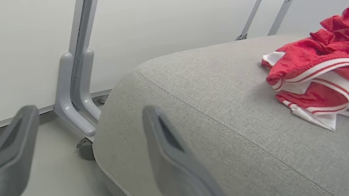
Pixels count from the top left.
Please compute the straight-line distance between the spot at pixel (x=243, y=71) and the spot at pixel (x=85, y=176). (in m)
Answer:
Around 0.441 metres
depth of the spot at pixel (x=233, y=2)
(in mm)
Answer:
Around 1364 millimetres
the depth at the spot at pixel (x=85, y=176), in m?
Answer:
Around 0.680 metres
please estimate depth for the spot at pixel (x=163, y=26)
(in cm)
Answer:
Around 101.6 centimetres
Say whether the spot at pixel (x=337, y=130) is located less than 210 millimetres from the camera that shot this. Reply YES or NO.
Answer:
NO
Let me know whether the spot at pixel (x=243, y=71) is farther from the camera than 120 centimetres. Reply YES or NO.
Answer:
NO
